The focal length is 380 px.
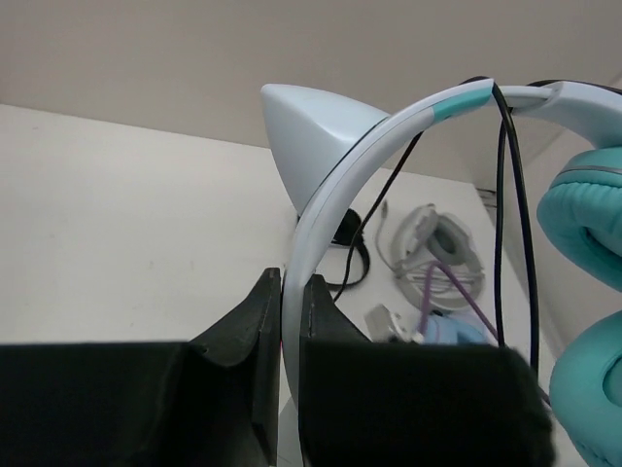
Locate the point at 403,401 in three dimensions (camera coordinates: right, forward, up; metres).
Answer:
(0.008, 0.031, -0.013)

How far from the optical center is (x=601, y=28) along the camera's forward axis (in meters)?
0.681

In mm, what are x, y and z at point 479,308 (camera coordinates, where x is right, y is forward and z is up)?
(328, 740, -140)

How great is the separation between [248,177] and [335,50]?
0.296 m

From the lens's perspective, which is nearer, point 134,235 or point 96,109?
point 134,235

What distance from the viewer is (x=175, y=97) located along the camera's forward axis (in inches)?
28.55

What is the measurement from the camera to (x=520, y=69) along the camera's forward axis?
2.424 feet

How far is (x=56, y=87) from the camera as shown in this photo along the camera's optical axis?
681 mm

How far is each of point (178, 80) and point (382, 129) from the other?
0.677 meters

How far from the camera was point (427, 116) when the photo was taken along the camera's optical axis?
0.126 meters

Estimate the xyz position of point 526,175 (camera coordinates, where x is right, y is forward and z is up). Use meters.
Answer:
(0.567, 0.999, 0.162)

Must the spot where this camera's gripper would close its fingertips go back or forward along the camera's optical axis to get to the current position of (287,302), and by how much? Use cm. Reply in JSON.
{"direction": "back", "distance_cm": 2.9}

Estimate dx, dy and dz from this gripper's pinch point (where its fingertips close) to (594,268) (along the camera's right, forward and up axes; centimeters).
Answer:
(13.6, 2.4, 0.2)

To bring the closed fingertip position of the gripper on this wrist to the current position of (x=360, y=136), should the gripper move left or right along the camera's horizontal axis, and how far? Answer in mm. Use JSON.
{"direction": "right", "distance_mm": 22}

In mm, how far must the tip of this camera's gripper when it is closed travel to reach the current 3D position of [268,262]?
547

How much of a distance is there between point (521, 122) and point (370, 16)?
1.518 feet

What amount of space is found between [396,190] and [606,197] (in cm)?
79.0

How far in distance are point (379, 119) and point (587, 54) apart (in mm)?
840

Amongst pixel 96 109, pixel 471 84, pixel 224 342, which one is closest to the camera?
pixel 224 342

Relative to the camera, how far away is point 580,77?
0.767m

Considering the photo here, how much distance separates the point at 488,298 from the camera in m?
0.813

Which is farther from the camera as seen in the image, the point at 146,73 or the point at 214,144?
the point at 214,144

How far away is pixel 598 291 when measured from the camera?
79.1 centimetres

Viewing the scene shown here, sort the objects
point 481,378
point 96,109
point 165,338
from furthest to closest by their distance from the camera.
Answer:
1. point 96,109
2. point 165,338
3. point 481,378

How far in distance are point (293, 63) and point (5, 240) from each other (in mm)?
544

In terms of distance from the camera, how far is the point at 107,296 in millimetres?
566

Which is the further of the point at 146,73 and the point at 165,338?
the point at 146,73
